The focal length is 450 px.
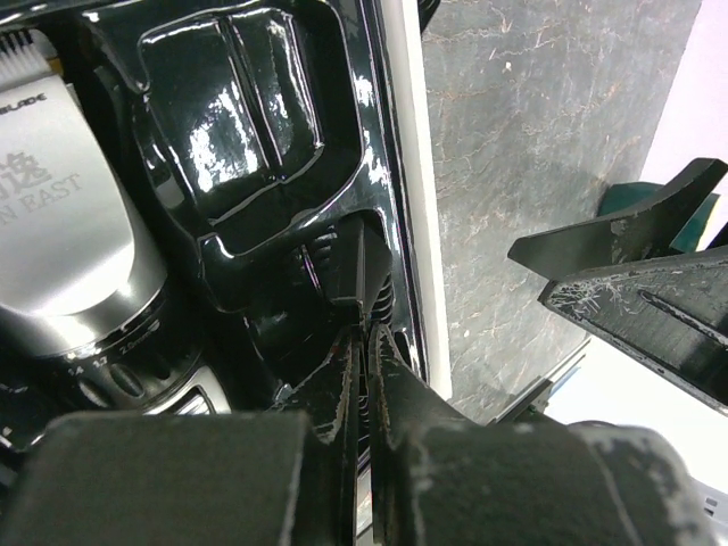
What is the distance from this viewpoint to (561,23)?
1.027 ft

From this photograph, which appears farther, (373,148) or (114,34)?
(373,148)

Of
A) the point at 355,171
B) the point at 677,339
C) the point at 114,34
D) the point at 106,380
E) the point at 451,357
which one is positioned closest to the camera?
the point at 114,34

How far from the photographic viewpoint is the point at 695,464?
715mm

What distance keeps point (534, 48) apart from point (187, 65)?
10.51 inches

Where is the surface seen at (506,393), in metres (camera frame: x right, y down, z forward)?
(0.159, 0.138, 0.521)

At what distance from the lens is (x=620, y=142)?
525 mm

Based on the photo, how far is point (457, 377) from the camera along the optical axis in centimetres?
39.2

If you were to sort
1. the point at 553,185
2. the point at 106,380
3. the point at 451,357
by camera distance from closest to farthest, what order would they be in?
the point at 106,380 < the point at 451,357 < the point at 553,185

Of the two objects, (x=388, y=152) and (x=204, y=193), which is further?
(x=388, y=152)

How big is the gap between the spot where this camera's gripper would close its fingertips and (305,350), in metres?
0.02

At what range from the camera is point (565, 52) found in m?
0.33

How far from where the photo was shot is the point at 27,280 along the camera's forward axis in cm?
8.6

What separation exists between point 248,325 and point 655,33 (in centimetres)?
57.0

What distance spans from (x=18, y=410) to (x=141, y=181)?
54mm

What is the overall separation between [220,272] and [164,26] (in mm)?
54

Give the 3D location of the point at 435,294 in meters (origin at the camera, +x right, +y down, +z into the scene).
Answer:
(0.026, 0.008, 0.180)

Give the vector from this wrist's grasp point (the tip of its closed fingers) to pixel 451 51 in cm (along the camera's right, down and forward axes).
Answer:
(4.4, -13.5, 8.2)

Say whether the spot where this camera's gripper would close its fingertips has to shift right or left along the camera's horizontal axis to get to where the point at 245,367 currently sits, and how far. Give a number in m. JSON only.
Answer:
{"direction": "left", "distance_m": 0.038}

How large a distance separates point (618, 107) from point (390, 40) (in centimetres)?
45.2

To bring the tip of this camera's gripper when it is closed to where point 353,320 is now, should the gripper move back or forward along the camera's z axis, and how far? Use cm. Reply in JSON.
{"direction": "back", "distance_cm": 1.8}

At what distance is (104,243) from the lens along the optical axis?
3.68 inches

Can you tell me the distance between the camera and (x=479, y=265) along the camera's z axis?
34.7 cm

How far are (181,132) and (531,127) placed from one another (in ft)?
0.96

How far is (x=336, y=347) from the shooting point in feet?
0.38

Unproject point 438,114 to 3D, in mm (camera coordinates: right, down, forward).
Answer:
(37, -87, 241)

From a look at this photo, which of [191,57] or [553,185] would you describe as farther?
[553,185]
